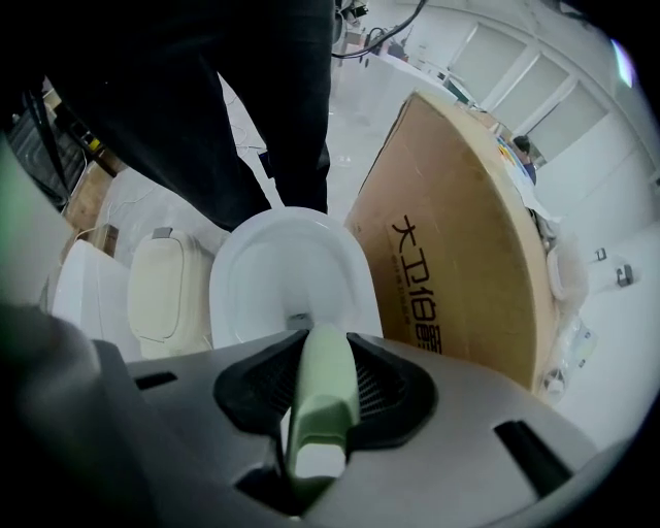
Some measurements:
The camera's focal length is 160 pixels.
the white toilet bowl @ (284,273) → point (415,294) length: 358 millimetres
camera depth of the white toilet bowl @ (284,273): 447 millimetres
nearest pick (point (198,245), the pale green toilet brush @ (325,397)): The pale green toilet brush @ (325,397)
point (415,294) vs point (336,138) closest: Point (415,294)
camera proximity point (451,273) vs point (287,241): Point (451,273)
